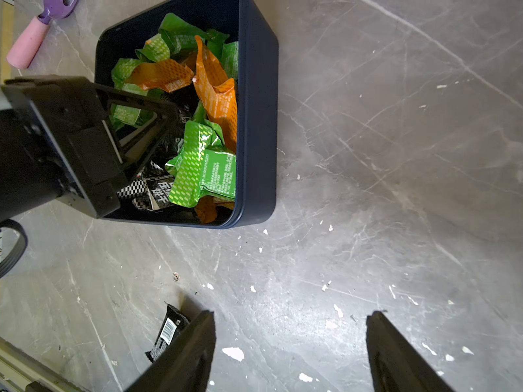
In this photo, which way must the dark navy shallow storage box at (259, 60) travel vertically to reach the black cookie packet at (176, 321): up or down?
Options: down | up
down

To get the dark navy shallow storage box at (259, 60) over to the black cookie packet at (176, 321), would it have to go right or left in the image?
Options: right | left
left

